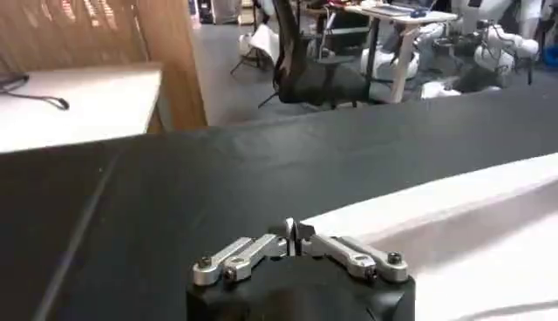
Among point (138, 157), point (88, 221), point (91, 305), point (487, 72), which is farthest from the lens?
point (487, 72)

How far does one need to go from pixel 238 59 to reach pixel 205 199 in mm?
3754

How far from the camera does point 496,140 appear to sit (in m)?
0.53

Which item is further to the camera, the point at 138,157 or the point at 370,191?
the point at 138,157

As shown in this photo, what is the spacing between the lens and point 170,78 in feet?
3.65

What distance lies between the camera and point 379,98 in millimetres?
2580

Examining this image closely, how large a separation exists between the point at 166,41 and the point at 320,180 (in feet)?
2.91

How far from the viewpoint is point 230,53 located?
13.529ft

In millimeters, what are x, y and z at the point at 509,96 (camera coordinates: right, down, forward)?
(542, -150, 666)

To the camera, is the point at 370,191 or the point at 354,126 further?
the point at 354,126

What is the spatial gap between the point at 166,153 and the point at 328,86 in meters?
1.32

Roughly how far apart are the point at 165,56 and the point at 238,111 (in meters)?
1.56

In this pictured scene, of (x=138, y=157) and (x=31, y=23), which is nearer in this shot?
(x=138, y=157)

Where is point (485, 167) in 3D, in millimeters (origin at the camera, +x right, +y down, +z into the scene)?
(341, 11, 468)

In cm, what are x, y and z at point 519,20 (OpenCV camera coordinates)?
(138.1, -79.9, 163.6)

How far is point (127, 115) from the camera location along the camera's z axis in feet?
2.31

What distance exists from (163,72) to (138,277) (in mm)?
922

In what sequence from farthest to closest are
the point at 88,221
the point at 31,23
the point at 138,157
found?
the point at 31,23
the point at 138,157
the point at 88,221

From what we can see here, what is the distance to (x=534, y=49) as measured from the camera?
1.61 meters

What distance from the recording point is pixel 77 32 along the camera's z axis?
3.353 feet

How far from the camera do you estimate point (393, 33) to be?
3098mm

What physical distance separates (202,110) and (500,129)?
0.97 metres

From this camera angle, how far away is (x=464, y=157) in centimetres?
49.3
